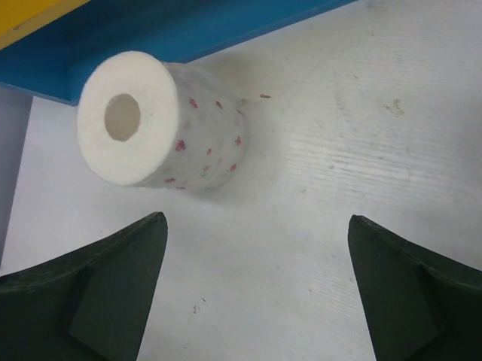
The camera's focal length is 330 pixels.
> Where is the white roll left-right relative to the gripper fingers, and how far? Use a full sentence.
The off-center distance of the white roll from the gripper centerline is 7.1 centimeters left.
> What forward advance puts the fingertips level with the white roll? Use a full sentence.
Only counting the approach direction, the white roll is forward of the fingertip plane by 10.4 centimeters.
